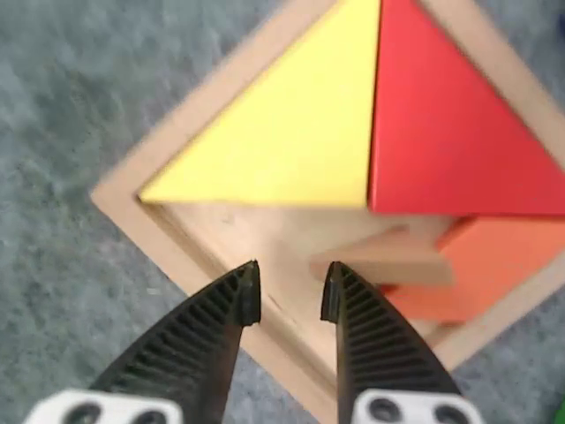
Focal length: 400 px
[request] What's the camera depth reading for point x=395, y=239?
A: 13 centimetres
B: 6 centimetres
[reply] A
[request] Can you see whether point x=20, y=185 or the yellow triangle at x=291, y=141 is farther from the camera?
A: the yellow triangle at x=291, y=141
B: point x=20, y=185
[reply] B
[request] which is nearer, the red triangle at x=440, y=132 or point x=116, y=234
A: point x=116, y=234
B: the red triangle at x=440, y=132
[reply] B
[request] How far apart, point to point, are point x=20, y=185 and the yellow triangle at x=291, y=141?
A: 6 centimetres
B: 10 centimetres
[reply] B
